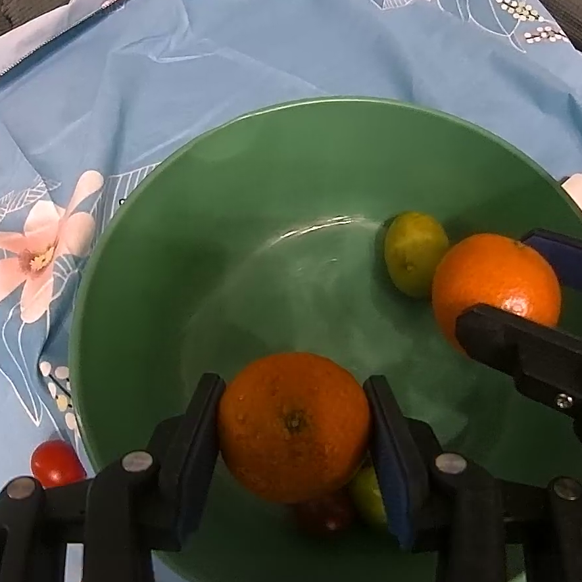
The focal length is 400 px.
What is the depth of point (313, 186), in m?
0.200
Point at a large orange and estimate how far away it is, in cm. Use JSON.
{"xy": [295, 413], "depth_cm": 9.1}
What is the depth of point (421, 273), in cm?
18.6
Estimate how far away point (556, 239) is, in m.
0.119
